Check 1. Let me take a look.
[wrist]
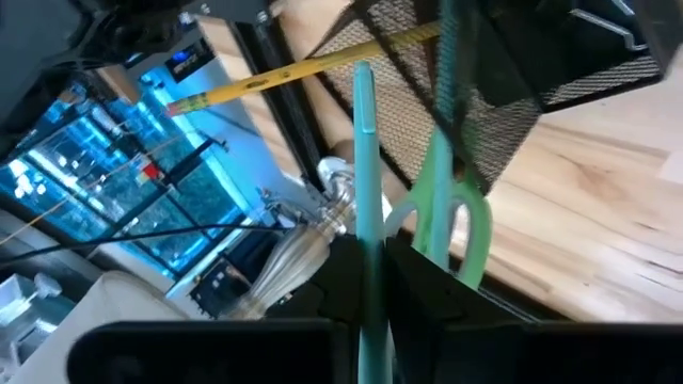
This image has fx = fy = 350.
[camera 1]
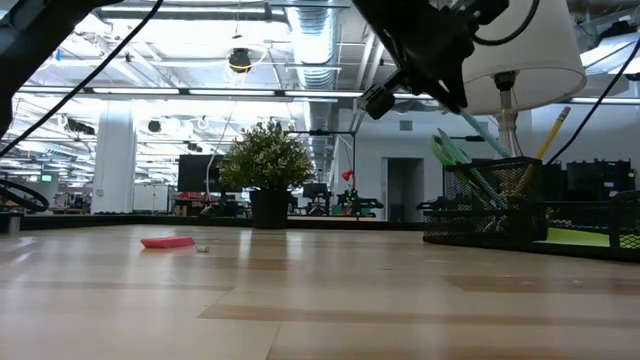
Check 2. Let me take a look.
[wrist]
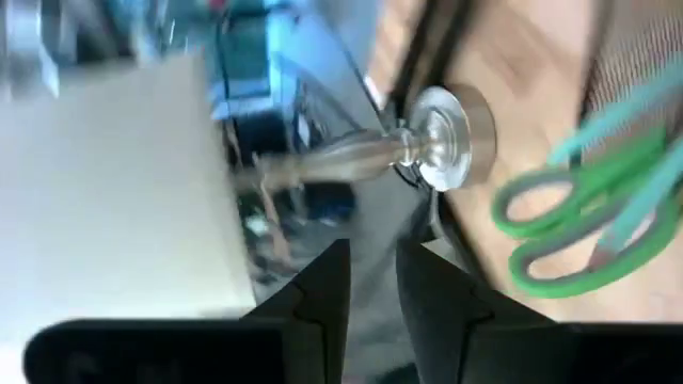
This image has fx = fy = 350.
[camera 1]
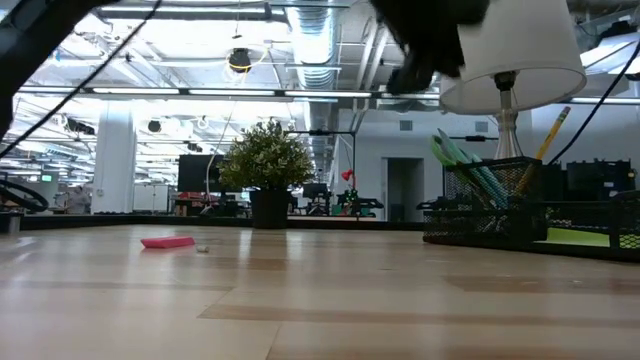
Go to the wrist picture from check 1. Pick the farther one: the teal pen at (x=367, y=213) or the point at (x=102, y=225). the point at (x=102, y=225)
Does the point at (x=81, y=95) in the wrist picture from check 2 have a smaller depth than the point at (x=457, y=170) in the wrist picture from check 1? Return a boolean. false
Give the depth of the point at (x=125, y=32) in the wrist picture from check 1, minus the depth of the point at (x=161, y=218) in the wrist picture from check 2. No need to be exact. 35 mm
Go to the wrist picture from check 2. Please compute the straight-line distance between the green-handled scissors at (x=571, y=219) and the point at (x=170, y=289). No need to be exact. around 264 mm
